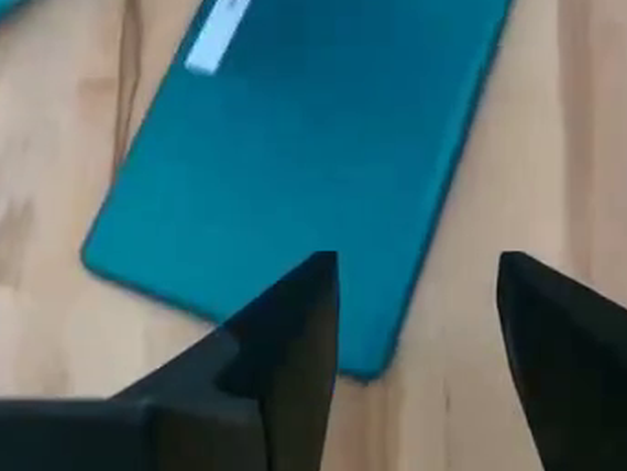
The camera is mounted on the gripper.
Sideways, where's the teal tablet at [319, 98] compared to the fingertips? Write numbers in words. Left: three centimetres.
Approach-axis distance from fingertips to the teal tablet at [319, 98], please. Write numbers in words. Eleven centimetres.
